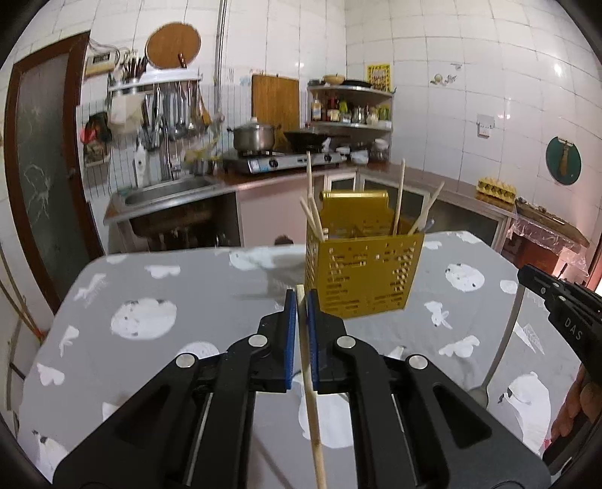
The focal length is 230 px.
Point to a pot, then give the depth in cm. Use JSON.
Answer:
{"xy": [252, 137], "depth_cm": 115.7}

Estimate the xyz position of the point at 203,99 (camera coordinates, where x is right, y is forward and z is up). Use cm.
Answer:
(-61.5, 118.3, 88.6)

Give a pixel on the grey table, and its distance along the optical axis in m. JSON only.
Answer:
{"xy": [180, 293], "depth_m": 0.340}

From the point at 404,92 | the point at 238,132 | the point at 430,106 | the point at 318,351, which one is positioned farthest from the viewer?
the point at 404,92

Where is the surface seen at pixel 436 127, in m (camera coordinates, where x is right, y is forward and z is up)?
(1.055, 1.434, 0.872)

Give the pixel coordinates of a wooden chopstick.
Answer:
(312, 406)

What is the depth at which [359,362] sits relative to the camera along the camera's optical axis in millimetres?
63

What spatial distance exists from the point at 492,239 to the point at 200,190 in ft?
4.892

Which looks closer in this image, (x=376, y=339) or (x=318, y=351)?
(x=318, y=351)

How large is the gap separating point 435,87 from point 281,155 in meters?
1.362

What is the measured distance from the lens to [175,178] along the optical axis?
1.179m

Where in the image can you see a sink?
(165, 192)

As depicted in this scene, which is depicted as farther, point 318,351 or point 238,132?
point 238,132

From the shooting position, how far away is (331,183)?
1409mm

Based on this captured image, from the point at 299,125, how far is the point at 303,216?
2.756 ft

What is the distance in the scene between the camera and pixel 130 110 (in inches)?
32.09

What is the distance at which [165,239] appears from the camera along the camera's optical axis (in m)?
1.268

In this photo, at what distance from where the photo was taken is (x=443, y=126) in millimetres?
1384

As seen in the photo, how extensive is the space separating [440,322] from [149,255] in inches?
22.32

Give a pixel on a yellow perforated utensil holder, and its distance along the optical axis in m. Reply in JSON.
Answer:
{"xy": [363, 274], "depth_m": 0.284}

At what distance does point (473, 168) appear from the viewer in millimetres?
1317

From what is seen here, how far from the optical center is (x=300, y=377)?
0.228 meters

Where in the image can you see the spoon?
(500,350)
